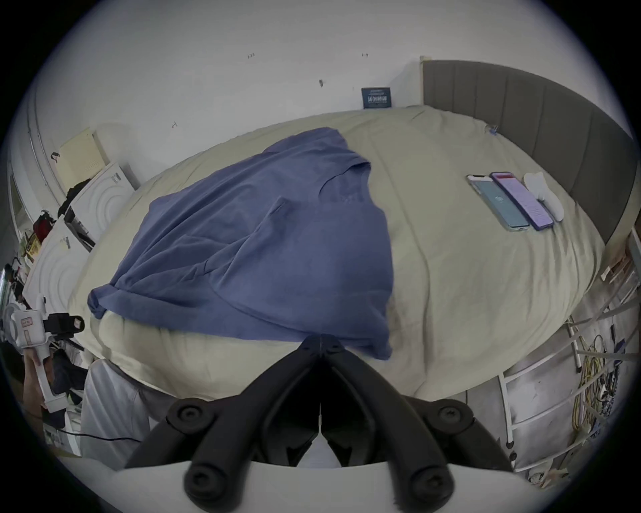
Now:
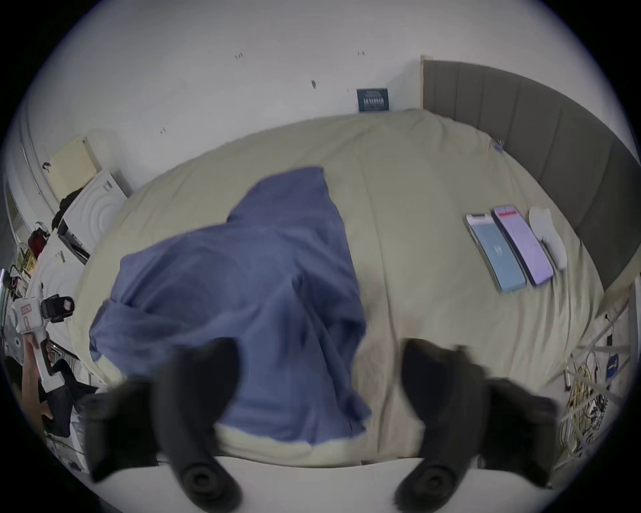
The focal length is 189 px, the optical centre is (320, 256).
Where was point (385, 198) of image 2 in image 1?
[395, 163]
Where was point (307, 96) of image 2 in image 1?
[315, 94]
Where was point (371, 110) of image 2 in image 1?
[375, 107]
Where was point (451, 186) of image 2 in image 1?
[451, 156]
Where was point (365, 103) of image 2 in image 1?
[369, 101]
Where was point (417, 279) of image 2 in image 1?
[432, 214]
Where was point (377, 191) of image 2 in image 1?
[387, 158]
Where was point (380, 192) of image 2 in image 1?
[390, 159]
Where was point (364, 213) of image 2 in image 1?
[379, 172]
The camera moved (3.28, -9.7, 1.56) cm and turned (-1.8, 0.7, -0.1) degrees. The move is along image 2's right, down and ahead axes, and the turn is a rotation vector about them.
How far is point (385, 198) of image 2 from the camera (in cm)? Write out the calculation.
Match in image 1: (395, 163)
Lens distortion: too large to triangulate
Depth ≈ 31.4 cm
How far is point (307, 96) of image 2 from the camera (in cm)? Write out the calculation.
Match in image 1: (315, 94)
Lens distortion: too large to triangulate
Depth ≈ 77.3 cm
